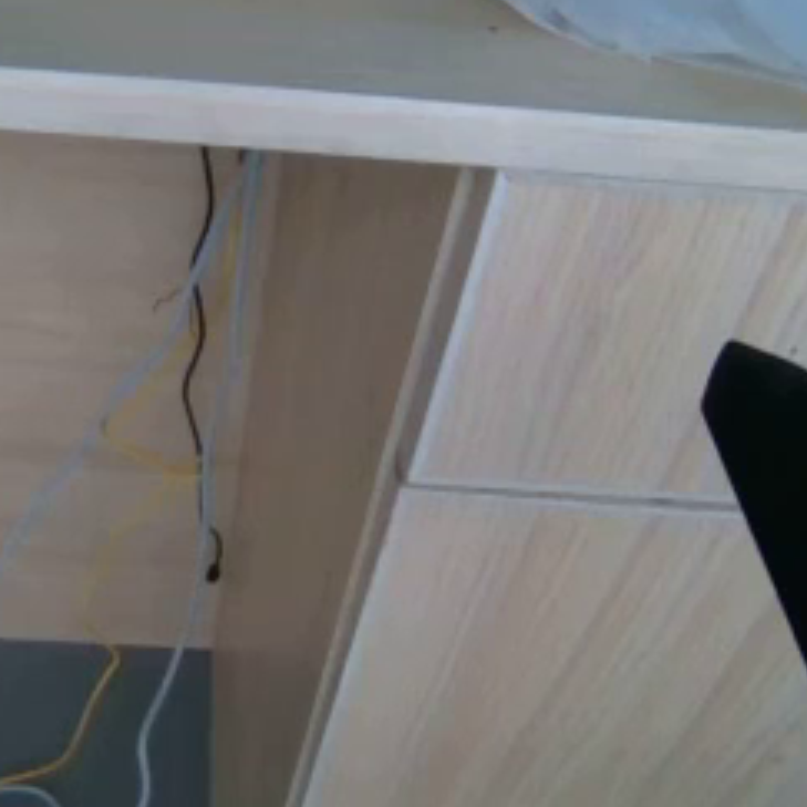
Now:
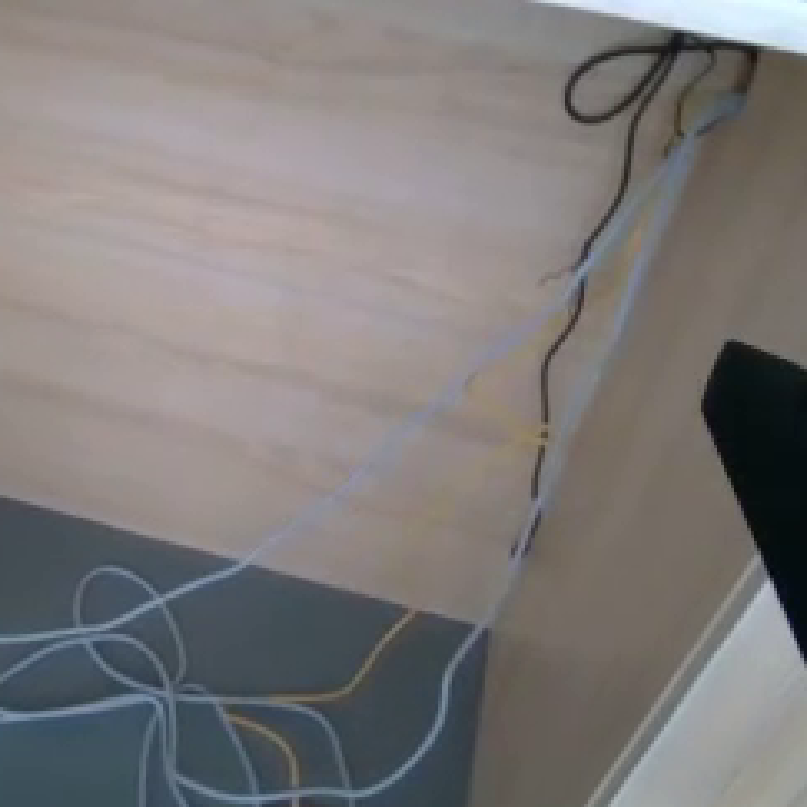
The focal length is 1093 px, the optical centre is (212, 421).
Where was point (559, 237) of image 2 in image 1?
[168, 258]
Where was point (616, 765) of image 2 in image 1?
out of view
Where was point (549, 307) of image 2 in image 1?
[171, 329]
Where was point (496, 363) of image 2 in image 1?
[142, 395]
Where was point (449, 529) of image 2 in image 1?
[145, 564]
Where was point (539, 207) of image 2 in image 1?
[139, 230]
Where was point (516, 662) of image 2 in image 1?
[222, 702]
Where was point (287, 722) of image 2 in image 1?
out of view
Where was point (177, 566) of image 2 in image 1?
out of view
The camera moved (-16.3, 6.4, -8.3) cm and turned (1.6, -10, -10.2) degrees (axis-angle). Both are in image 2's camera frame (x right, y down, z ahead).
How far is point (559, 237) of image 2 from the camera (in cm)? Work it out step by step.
In image 1: (168, 258)
Lens distortion: small
Without the rotation = (168, 258) rotated by (-1.6, 10, 10.2) degrees = (386, 299)
Disparity in x = 386 − 559 = -173 px
Pixels from centre = 386 − 212 = 174 px
Depth = (focal length × move right − pixels from centre × move ahead) ÷ disparity = (1093 × (-16.3) − 174 × (-8.3)) ÷ (-173) = (-17815.9 − (-1444.2)) ÷ (-173) = -16371.7 ÷ (-173) = 94.6 cm
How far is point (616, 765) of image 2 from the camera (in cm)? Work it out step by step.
In image 1: out of view, so can't triangulate
Depth by eye ≈ 70.6 cm
